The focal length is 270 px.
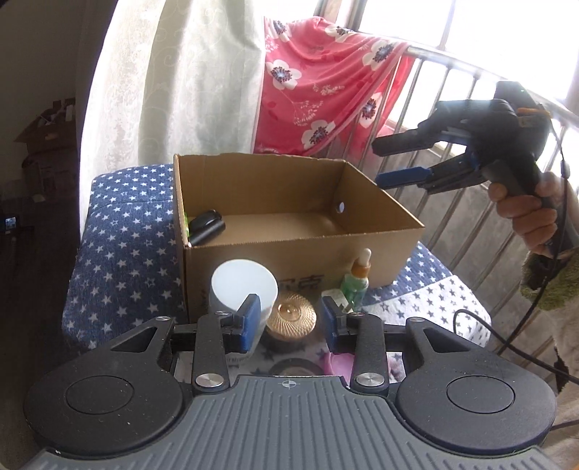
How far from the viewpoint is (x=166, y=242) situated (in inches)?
13.29

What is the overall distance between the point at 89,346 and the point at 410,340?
27.1 cm

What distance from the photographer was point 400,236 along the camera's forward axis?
0.980ft

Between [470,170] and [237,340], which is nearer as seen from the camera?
[237,340]

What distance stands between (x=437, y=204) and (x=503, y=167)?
95.5cm

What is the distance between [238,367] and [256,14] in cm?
114.3

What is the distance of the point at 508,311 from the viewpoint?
80.7 cm

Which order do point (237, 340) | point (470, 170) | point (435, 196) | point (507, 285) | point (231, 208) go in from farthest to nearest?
point (435, 196) > point (507, 285) > point (231, 208) > point (470, 170) > point (237, 340)

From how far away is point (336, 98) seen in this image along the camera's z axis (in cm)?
118.5

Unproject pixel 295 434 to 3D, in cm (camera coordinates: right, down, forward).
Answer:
(0.1, 4.0, 4.6)

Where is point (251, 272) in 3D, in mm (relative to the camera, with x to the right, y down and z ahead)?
(-28, 23, 195)

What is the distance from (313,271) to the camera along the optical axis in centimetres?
27.2

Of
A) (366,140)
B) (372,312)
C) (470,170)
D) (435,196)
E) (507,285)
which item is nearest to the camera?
(470,170)

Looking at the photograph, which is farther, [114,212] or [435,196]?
[435,196]

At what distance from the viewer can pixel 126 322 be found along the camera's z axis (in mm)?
228

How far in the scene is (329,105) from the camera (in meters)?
1.215

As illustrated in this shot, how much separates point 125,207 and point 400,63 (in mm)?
1233

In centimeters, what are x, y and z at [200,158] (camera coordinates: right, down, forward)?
(-12.4, -11.2, 34.8)

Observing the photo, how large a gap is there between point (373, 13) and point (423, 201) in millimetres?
1233

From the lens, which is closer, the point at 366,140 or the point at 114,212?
the point at 114,212

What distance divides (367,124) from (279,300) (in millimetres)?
1251

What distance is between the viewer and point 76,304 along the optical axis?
0.236 meters

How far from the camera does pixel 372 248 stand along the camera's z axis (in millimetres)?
290
